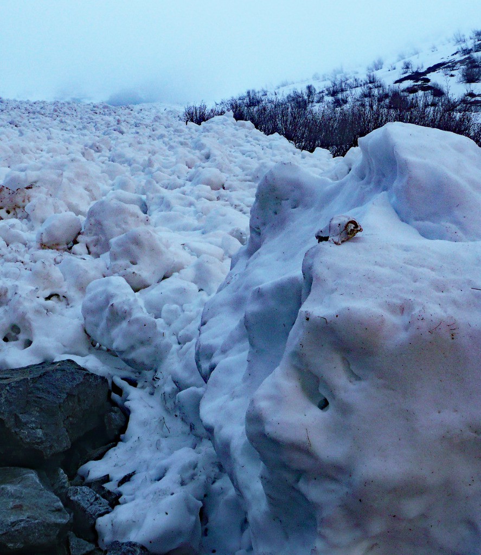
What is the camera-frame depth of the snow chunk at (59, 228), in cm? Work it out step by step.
Edges: (38, 231), (80, 231)
Real size across the line of sight ≈ 30.1 cm
Apparent size = 80 - 38 = 42 px
Focal length ≈ 460 px
Depth = focal length · real size / apparent size = 460 · 30.1 / 42 = 329.7 cm
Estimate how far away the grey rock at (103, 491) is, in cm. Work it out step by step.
Edges: (94, 480), (119, 503)
Real size across the line of sight ≈ 12.3 cm
Apparent size = √((119 - 94)² + (503 - 480)²) = 34 px
Depth = focal length · real size / apparent size = 460 · 12.3 / 34 = 166.4 cm
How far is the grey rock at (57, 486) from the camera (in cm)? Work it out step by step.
Edges: (49, 471), (63, 502)
Real size across the line of sight ≈ 12.1 cm
Apparent size = √((63 - 49)² + (502 - 471)²) = 34 px
Depth = focal length · real size / apparent size = 460 · 12.1 / 34 = 163.7 cm
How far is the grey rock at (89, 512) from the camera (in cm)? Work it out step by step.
Edges: (87, 486), (87, 540)
Real size across the line of sight ≈ 18.0 cm
Apparent size = 540 - 486 = 54 px
Depth = focal length · real size / apparent size = 460 · 18.0 / 54 = 153.3 cm
